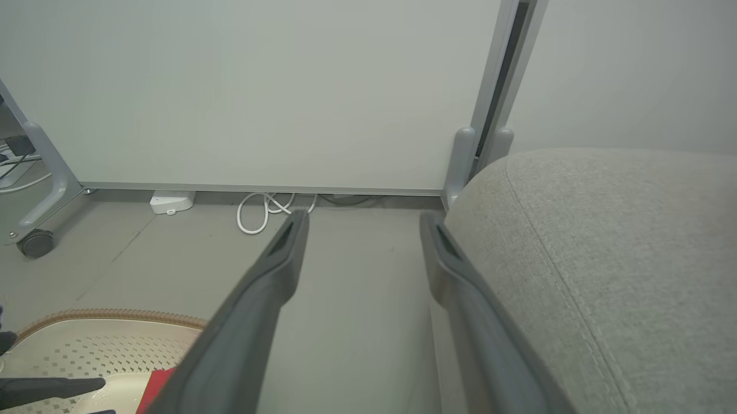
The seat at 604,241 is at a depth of 186 mm.
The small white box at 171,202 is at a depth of 713 mm.
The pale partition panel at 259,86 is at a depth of 533 mm.
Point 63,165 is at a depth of 654 mm.
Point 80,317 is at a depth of 340 mm.
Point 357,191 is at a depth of 691 mm.
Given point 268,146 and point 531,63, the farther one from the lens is point 268,146.
